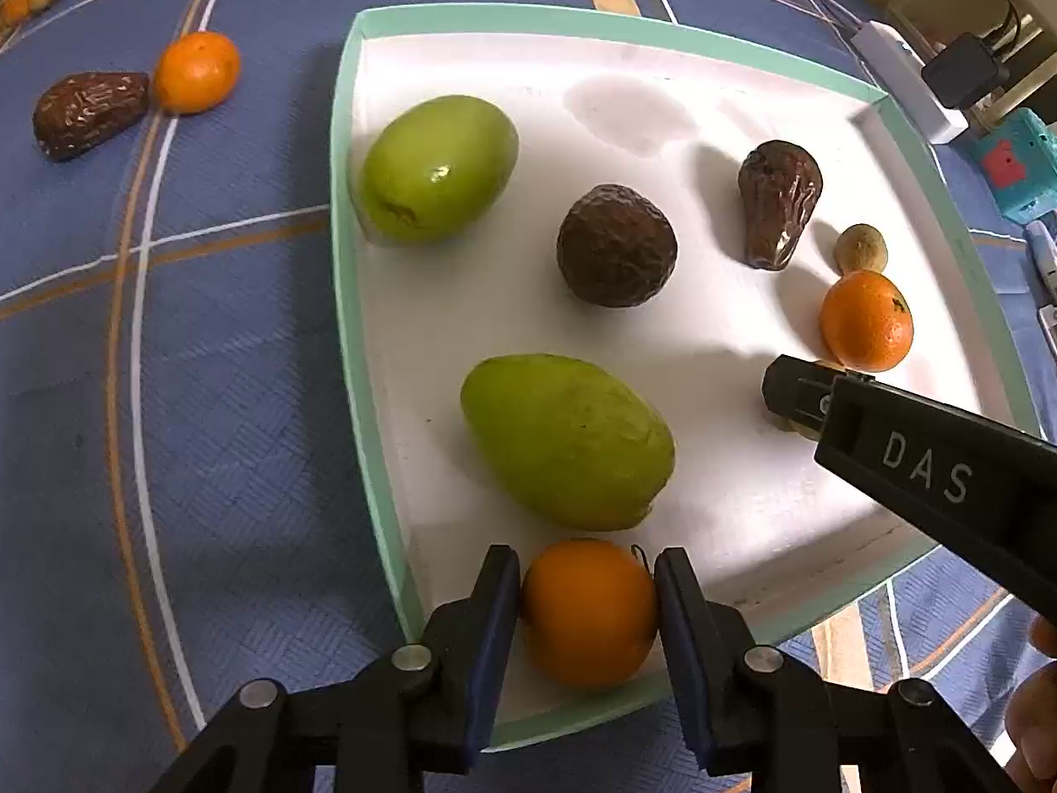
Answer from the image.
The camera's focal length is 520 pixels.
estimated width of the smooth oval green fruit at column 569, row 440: 3.5 cm
